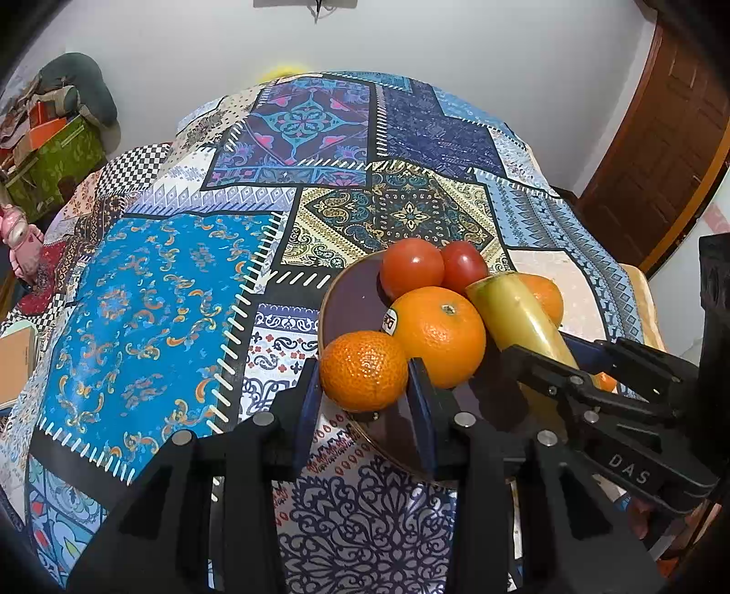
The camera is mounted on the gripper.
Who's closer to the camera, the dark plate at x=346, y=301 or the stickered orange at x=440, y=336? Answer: The stickered orange
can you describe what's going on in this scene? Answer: a dark plate of fruit and tomatoes sits on a bed with a colourful patchwork-print cover. a black gripper is reaching in from the bottom, and another one marked das comes in from the right. there's a pale wall behind, a brown door on the right and some clutter on the left.
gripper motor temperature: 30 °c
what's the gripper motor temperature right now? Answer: 30 °c
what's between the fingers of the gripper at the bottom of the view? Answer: a small orange citrus fruit
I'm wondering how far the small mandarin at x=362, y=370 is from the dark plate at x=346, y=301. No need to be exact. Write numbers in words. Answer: Eighty-seven millimetres
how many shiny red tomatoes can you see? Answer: there are two red tomatoes.
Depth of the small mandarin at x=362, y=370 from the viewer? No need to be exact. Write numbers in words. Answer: One hundred millimetres
